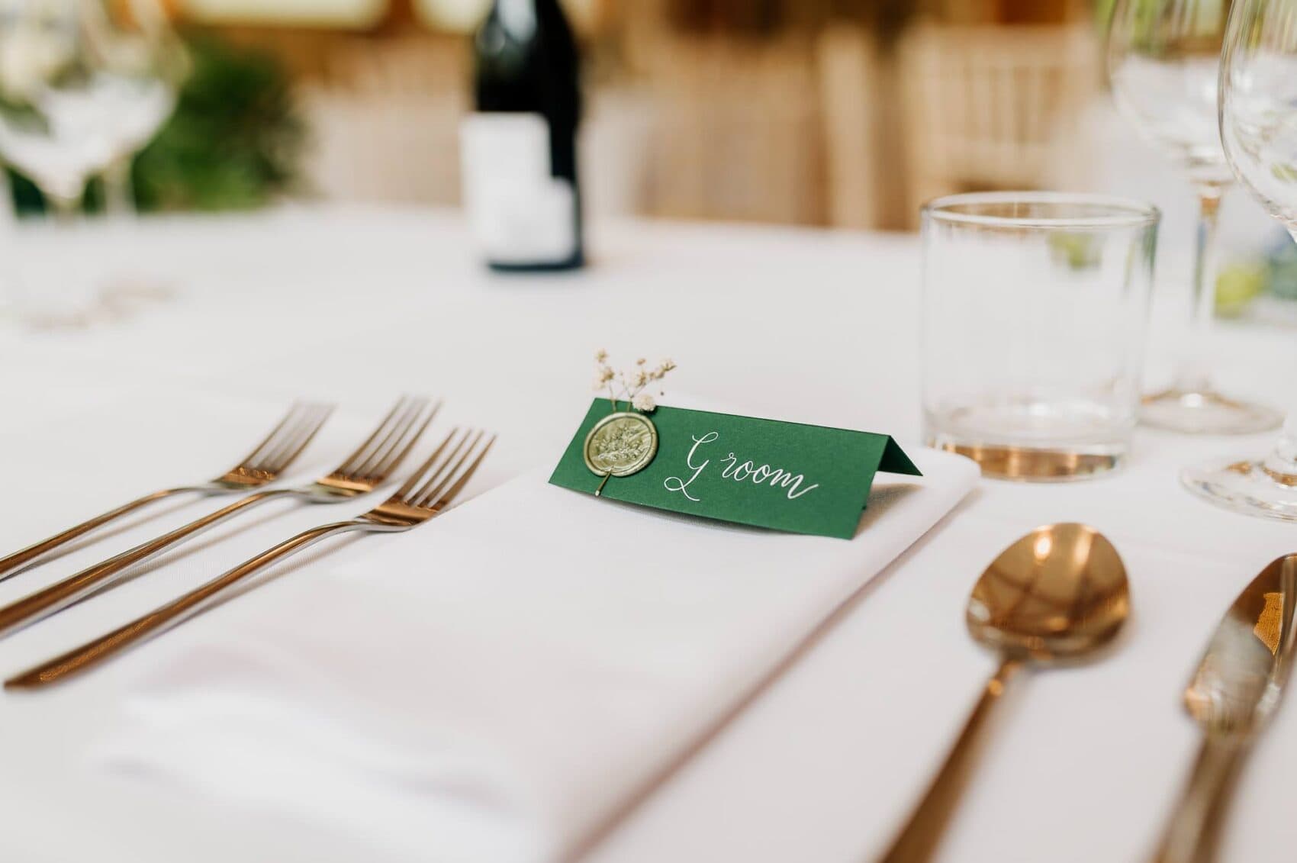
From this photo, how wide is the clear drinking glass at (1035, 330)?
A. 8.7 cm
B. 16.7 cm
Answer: A
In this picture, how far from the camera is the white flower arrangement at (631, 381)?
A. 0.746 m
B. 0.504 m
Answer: B
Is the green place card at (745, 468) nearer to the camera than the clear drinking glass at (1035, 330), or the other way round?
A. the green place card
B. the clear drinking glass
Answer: A
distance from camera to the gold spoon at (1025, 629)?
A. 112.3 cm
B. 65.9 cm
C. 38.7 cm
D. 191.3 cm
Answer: C
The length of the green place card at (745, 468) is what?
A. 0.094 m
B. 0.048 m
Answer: A
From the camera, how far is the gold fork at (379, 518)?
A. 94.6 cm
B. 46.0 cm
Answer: B
